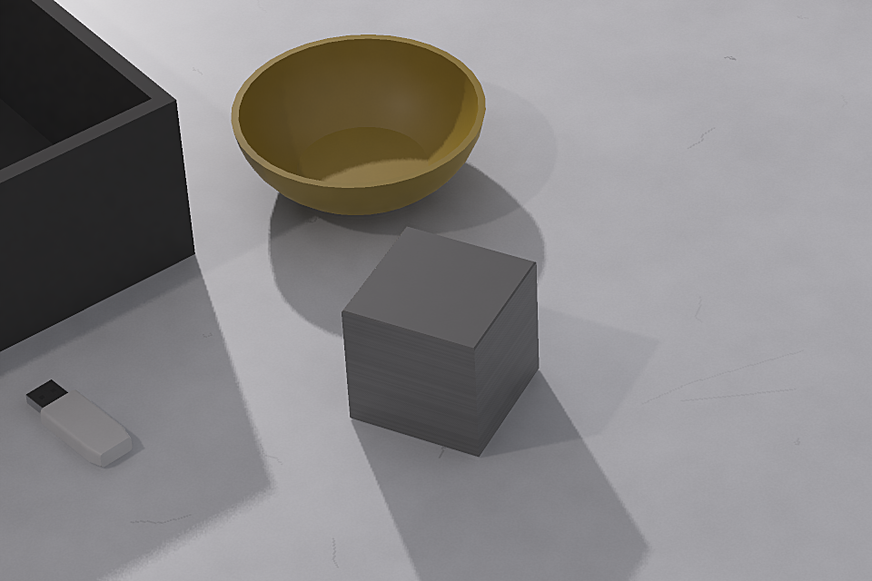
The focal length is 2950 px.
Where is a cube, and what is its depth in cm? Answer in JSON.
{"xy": [441, 340], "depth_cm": 102.9}
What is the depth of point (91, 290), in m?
1.127
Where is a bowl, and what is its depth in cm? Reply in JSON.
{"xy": [359, 122], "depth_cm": 120.5}
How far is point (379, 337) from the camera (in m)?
1.042
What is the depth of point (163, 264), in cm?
114.4
